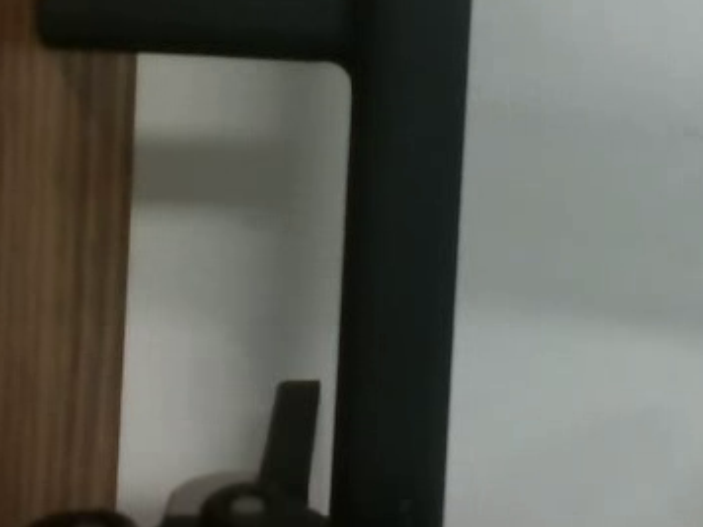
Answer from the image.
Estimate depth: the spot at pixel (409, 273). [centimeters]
12.9 cm
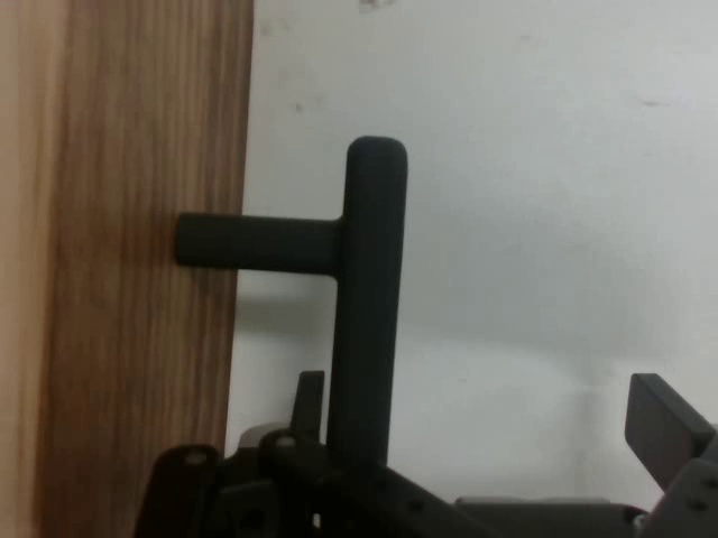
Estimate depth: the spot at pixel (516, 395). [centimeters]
23.0 cm
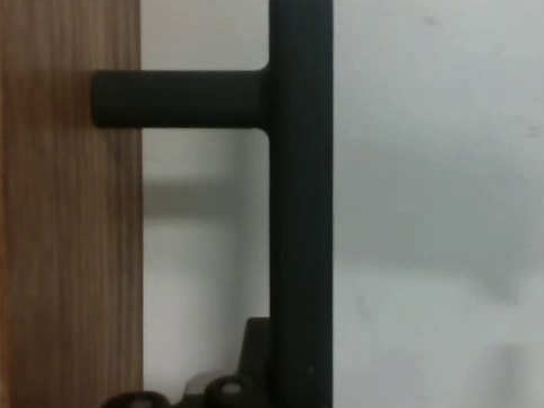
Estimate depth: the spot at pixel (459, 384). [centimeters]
23.6 cm
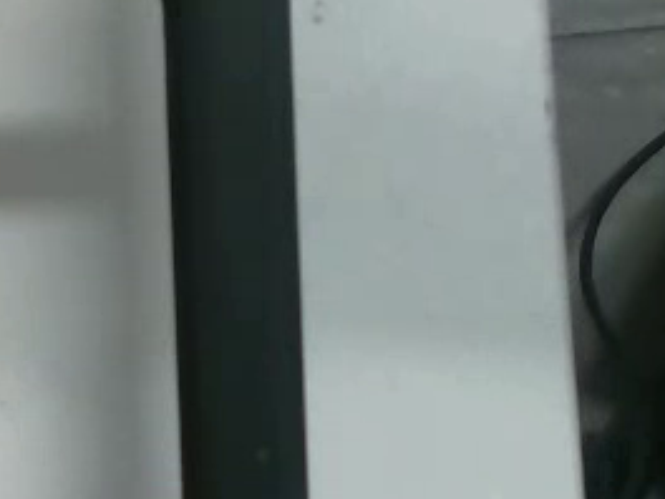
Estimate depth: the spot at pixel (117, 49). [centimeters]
25.4 cm
